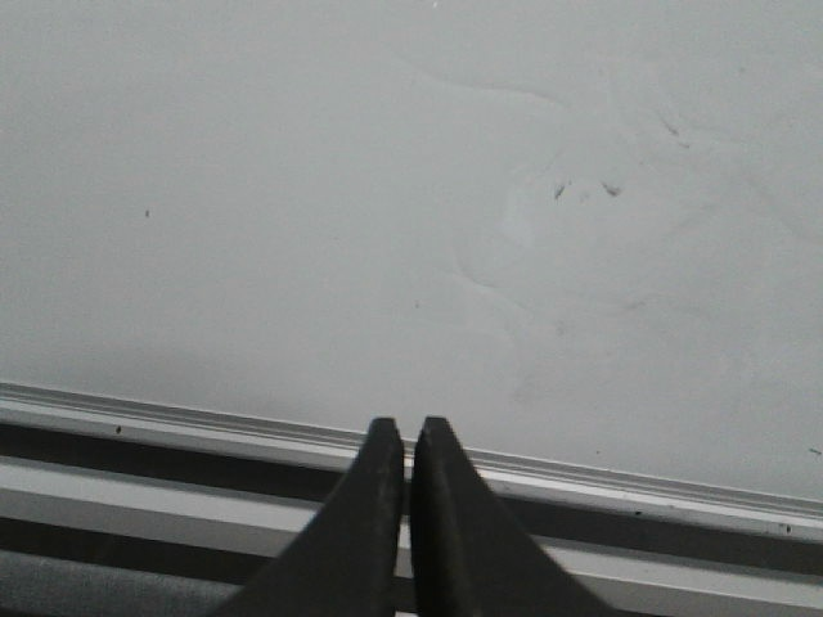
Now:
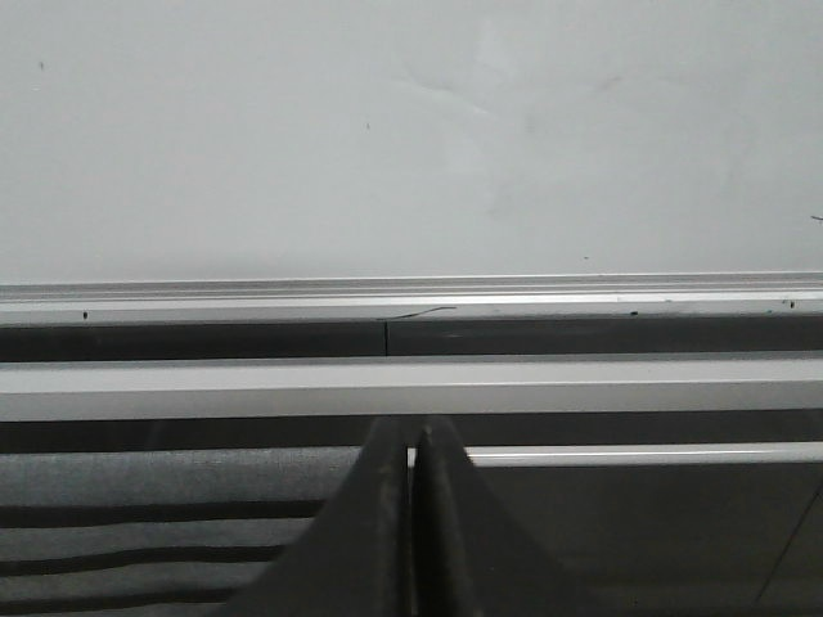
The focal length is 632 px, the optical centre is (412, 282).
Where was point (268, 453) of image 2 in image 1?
hidden
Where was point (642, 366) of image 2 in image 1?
[639, 566]
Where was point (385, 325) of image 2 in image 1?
hidden
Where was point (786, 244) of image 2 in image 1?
[785, 471]
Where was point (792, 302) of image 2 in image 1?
[789, 527]
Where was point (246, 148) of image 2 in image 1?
[305, 307]
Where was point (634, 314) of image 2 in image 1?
[638, 513]
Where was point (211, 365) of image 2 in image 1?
[221, 495]
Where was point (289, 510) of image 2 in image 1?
out of view
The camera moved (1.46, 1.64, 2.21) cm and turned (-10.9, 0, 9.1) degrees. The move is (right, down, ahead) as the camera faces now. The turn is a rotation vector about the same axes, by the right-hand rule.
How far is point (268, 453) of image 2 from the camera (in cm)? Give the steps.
In image 1: hidden, so can't triangulate
Depth ≈ 31.7 cm
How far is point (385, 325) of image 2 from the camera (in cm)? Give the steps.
In image 1: hidden, so can't triangulate
Depth ≈ 26.9 cm
